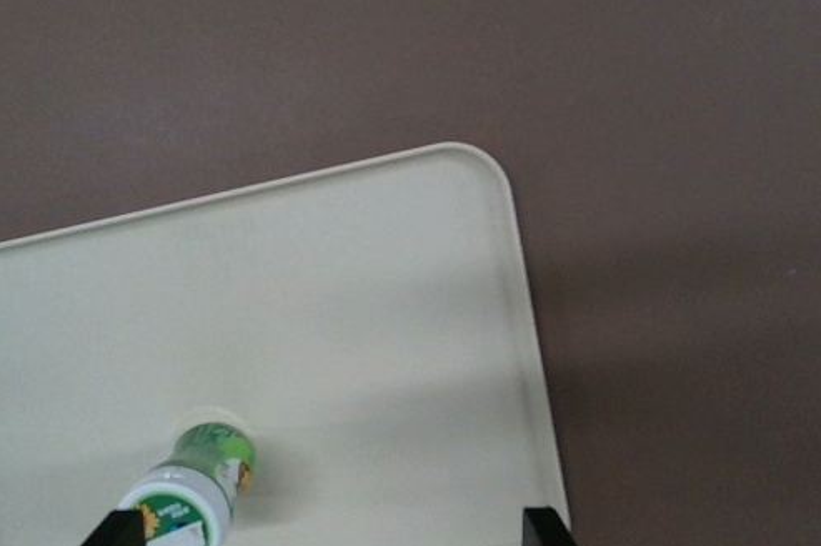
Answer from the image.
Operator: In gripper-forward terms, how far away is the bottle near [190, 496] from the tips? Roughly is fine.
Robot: 156 mm
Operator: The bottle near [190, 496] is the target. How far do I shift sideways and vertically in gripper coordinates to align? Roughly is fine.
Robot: 84 mm to the left / 69 mm down
